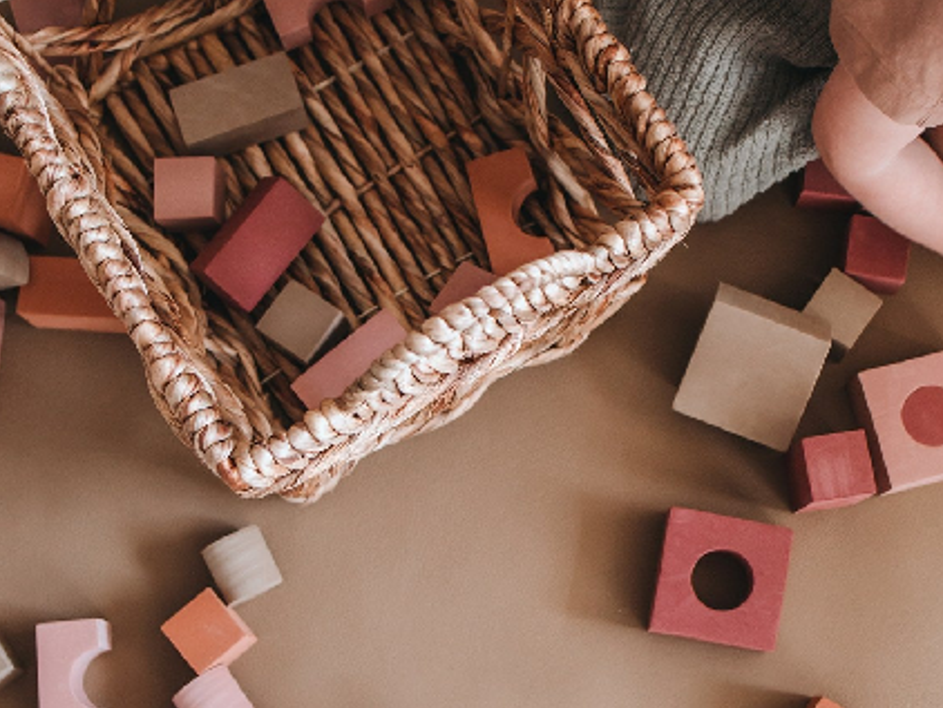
A straight line from the burgundy wooden block at (725,541) to the rectangular block at (754,367) would be eight centimetres long.
Relative to the camera, the rectangular block at (754,367) sits at a depth of seventy-three centimetres.
Judging by eye, the burgundy wooden block at (725,541) is seventy-three centimetres from the camera.
The distance between the lens and pixel (157,30) is seventy-three centimetres.
From the viewpoint of this photo, the square block with circle at (928,418) is seventy-four centimetres away.
